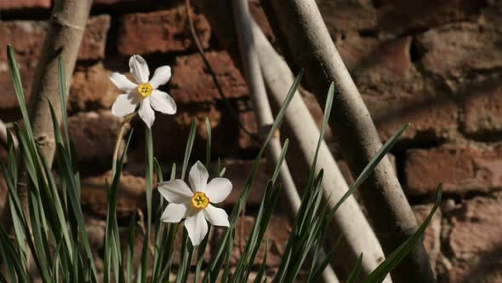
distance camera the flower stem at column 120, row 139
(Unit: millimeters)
948 millimeters.
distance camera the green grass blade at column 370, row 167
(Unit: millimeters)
864 millimeters.
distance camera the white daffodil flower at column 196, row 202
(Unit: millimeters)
855 millimeters.
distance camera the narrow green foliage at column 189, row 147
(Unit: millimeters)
930 millimeters.
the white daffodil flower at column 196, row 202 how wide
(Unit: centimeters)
It's about 6.0 centimeters across.
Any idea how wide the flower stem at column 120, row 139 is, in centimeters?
I'd put it at 0.4 centimeters.
